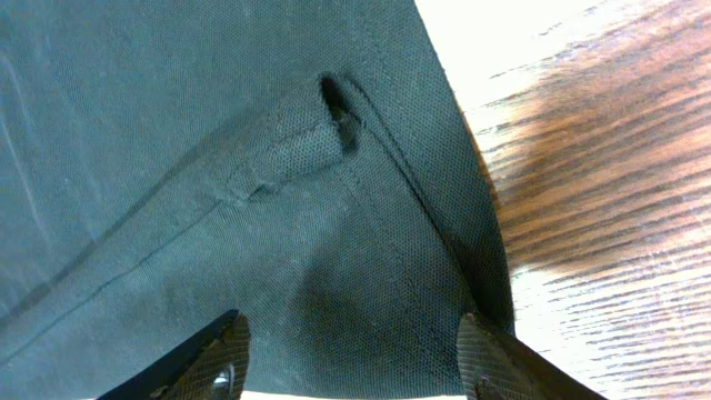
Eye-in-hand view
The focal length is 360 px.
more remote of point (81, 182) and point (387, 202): Point (81, 182)
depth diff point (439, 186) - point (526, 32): 2.3 centimeters
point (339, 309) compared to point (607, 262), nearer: Point (607, 262)
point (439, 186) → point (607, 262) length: 5.1 centimeters
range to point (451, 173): 11.1 centimeters
